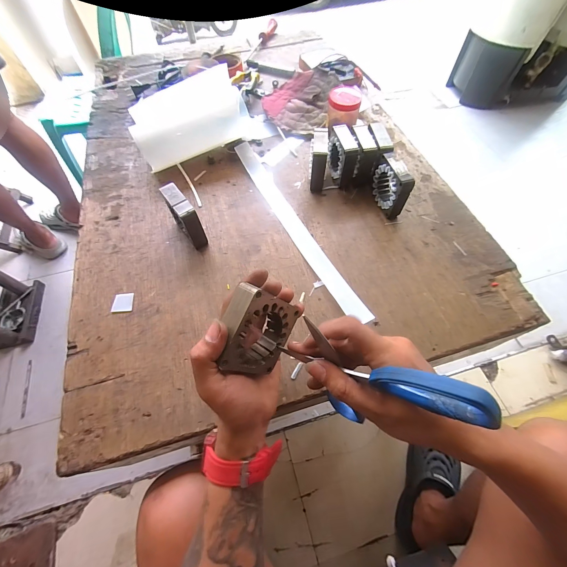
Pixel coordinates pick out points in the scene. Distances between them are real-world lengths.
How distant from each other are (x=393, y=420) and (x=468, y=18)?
246.0 cm

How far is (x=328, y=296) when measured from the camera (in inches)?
15.38

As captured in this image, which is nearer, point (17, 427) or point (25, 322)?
point (17, 427)

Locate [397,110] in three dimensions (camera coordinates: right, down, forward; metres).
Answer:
(0.816, -1.237, 1.958)

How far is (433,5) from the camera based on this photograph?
175.3 cm

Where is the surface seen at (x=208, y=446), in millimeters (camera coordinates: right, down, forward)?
(-74, 161, 270)

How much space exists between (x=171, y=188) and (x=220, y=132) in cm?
21.7

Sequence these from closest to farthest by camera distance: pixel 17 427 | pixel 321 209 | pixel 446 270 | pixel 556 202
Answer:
pixel 446 270, pixel 321 209, pixel 17 427, pixel 556 202

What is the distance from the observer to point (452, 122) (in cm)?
175.6

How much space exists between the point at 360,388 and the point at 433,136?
2.092 m

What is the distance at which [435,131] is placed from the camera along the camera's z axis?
178.7cm

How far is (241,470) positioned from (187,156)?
0.522m

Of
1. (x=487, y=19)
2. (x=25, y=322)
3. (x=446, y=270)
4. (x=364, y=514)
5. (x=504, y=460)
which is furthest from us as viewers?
(x=487, y=19)

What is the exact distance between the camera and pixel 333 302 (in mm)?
385

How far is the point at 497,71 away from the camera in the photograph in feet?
5.304

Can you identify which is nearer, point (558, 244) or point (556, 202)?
point (558, 244)

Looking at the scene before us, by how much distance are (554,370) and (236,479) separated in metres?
1.012

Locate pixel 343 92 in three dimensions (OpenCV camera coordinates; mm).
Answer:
(107, -343, 490)

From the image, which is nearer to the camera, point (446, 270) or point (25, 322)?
point (446, 270)

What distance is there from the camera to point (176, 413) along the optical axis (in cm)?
32.5

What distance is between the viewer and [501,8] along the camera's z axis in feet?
4.869

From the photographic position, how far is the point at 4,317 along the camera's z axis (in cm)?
106.2

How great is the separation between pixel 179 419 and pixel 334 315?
9.12 inches
